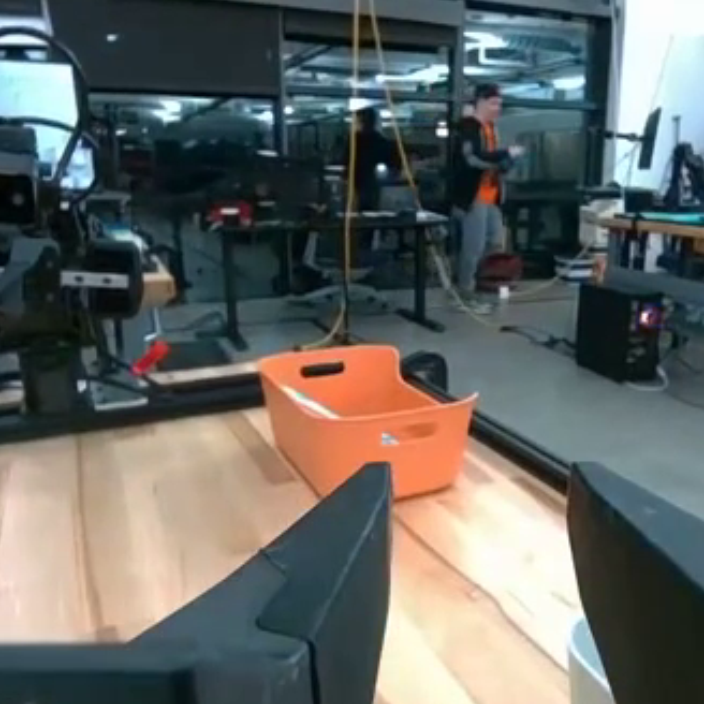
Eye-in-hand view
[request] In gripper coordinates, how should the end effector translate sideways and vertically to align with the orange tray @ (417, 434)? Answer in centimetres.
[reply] left by 2.0 centimetres; down by 17.1 centimetres
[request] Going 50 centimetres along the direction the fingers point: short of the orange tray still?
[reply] no
